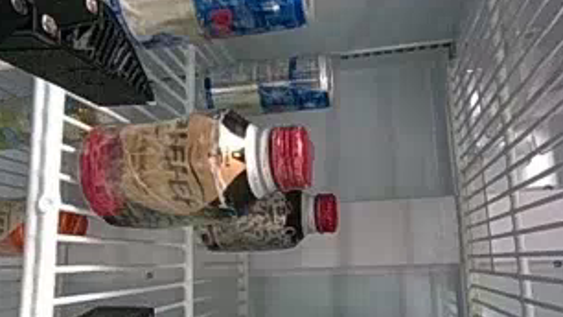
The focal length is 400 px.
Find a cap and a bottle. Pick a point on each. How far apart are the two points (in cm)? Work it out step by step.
Cap: pixel (289, 137), depth ≈ 22.4 cm
Bottle: pixel (175, 172), depth ≈ 21.1 cm
Difference across the image ≈ 6.3 cm
Depth difference = 22.4 - 21.1 = 1.3 cm
Distance = √(difference across the image² + depth difference²) = √(6.3² + 1.3²) = 6.4 cm
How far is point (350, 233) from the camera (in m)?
0.511
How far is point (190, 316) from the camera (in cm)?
35.2
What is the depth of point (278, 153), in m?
0.221
